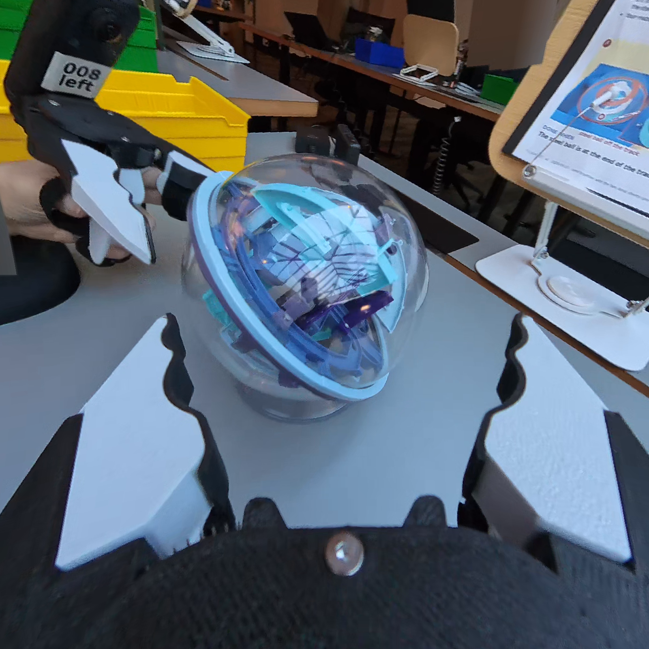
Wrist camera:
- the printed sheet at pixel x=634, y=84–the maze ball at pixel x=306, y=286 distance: 14.9 in.
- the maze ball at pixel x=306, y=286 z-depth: 6.3 in.
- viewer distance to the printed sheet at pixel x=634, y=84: 11.0 in.
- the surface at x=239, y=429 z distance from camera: 9.5 in.
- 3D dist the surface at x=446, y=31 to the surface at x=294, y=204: 84.0 in.
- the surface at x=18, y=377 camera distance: 9.9 in.
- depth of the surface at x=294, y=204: 6.7 in.
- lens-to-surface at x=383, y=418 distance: 10.3 in.
